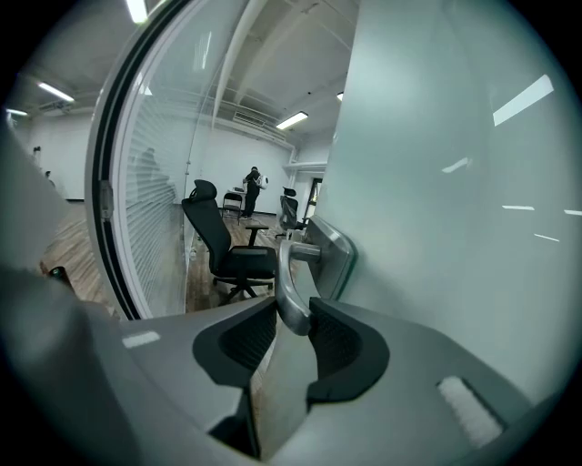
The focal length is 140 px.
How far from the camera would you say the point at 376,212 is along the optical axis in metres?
0.117

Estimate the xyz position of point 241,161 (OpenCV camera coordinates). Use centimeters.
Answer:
(-153.7, -206.5, 374.4)

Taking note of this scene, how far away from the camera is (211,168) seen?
11.118 feet

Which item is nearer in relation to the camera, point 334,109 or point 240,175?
point 334,109

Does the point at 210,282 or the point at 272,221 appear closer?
the point at 210,282

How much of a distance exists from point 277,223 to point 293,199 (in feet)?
2.038

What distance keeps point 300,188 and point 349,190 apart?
4.504 meters

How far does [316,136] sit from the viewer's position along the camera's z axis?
12.276ft

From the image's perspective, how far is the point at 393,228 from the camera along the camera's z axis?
0.102 meters

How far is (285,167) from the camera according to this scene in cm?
436.6

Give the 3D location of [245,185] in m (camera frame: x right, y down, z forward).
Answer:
(-1.261, -1.222, 3.516)

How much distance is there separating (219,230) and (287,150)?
13.787 feet

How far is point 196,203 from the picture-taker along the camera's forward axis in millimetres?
962

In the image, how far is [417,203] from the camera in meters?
0.086

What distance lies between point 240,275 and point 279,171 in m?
4.197

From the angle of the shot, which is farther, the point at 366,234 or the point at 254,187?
the point at 254,187

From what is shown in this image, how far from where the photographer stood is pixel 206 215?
1.043m

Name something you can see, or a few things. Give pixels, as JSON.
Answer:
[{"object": "curved handle", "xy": [289, 289]}]
